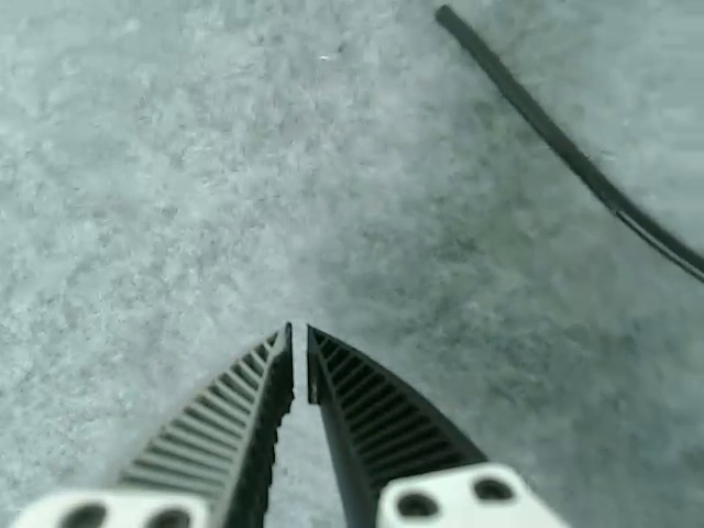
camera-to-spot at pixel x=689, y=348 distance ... 13 centimeters
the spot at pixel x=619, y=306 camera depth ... 14 centimeters
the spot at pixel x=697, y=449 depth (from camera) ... 13 centimeters
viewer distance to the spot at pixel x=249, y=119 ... 18 centimeters
